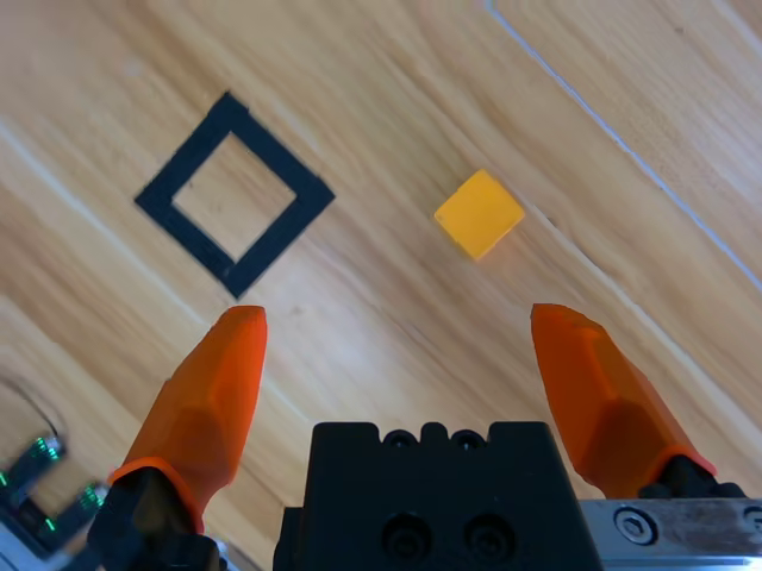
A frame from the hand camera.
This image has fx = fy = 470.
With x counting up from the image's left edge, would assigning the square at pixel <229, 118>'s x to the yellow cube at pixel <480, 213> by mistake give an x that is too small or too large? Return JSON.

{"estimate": "too small"}

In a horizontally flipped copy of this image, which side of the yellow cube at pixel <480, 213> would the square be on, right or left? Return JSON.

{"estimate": "right"}

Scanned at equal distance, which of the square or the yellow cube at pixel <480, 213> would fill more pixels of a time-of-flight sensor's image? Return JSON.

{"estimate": "the square"}

